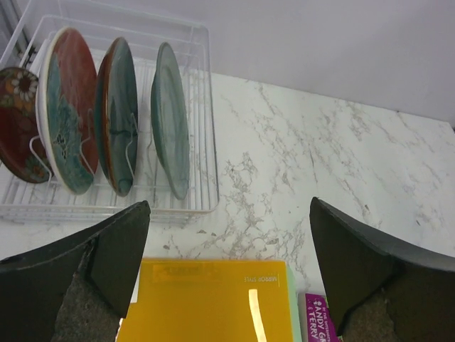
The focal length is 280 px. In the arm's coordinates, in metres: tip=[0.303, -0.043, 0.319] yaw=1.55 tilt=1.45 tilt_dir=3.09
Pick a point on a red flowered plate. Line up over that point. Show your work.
Red flowered plate: at (18, 82)
Spot straight below the gripper: (174, 294)
Error right in the picture ~ -0.238 m
Error up in the picture ~ 0.224 m
Picture right, in the arm's axes = (cos(yaw), sin(yaw)) = (cos(1.55), sin(1.55)) = (0.021, 1.000)
Picture up, in the arm's axes = (-sin(yaw), cos(yaw)) = (-1.000, 0.021)
Move = error right * picture right + error up * picture up = -0.238 * (0.021, 1.000) + 0.224 * (-1.000, 0.021) = (-0.229, -0.233) m
New position = tip + move = (0.303, -0.043) + (-0.229, -0.233) = (0.074, -0.276) m
Length of the move = sqrt((-0.229)**2 + (-0.233)**2) = 0.327 m
Already lined up (within 0.02 m)? 0.327 >= 0.02, so no
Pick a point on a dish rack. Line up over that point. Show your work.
Dish rack: at (45, 202)
Spot straight below the gripper: (174, 294)
Error right in the picture ~ -0.208 m
Error up in the picture ~ 0.121 m
Picture right, in the arm's axes = (cos(yaw), sin(yaw)) = (cos(1.55), sin(1.55)) = (0.021, 1.000)
Picture up, in the arm's axes = (-sin(yaw), cos(yaw)) = (-1.000, 0.021)
Move = error right * picture right + error up * picture up = -0.208 * (0.021, 1.000) + 0.121 * (-1.000, 0.021) = (-0.125, -0.205) m
New position = tip + move = (0.303, -0.043) + (-0.125, -0.205) = (0.178, -0.248) m
Length of the move = sqrt((-0.125)**2 + (-0.205)**2) = 0.240 m
Already lined up (within 0.02 m)? 0.240 >= 0.02, so no
